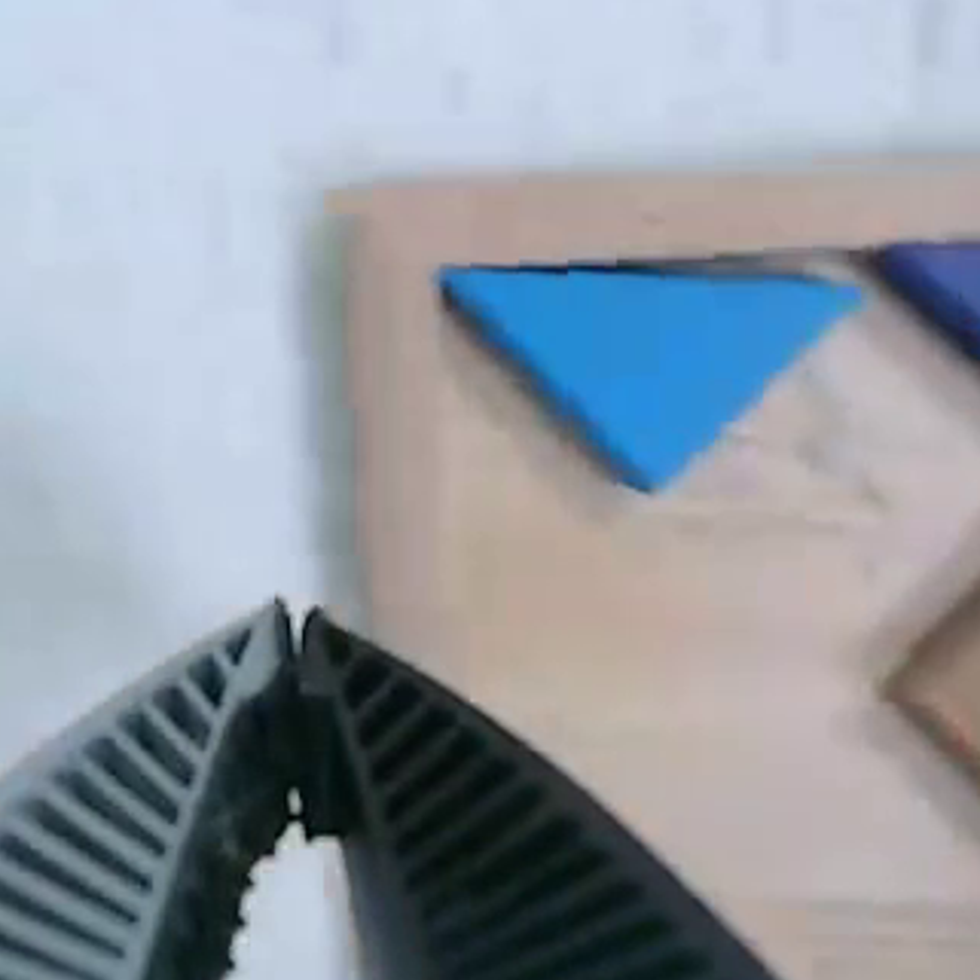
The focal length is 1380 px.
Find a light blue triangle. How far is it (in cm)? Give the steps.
Position in the image: (648, 361)
Edges: (642, 489), (652, 273)
Apparent size = √((652 − 642)² + (489 − 273)²) = 216 px
Physical size ≈ 2.4 cm
Depth = focal length × physical size ÷ apparent size = 1380 × 2.4 ÷ 216 = 15.3 cm
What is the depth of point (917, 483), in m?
0.156
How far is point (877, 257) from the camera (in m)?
0.153
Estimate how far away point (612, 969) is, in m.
0.085
